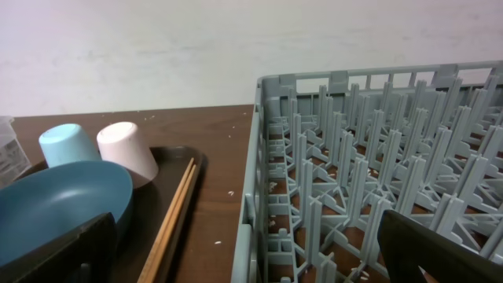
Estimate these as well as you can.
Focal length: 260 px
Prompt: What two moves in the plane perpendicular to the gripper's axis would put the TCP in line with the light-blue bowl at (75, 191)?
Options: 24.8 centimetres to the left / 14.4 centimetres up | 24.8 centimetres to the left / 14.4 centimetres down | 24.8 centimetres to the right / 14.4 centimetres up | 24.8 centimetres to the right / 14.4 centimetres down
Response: 24.8 centimetres to the left / 14.4 centimetres down

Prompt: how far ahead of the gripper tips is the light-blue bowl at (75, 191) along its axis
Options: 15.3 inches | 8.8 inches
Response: 8.8 inches

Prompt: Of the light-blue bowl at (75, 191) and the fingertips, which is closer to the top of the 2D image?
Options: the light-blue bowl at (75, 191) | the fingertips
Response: the light-blue bowl at (75, 191)

